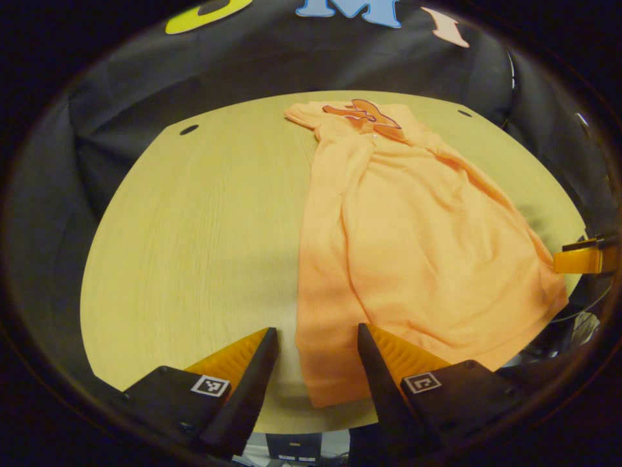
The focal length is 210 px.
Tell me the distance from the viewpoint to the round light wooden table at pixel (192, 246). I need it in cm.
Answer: Approx. 21.9 centimetres.
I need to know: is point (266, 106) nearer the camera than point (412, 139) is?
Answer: Nope.
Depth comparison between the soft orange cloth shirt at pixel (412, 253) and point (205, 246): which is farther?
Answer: Point (205, 246).
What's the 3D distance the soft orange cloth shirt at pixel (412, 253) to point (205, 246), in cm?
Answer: Approx. 22.4 centimetres.
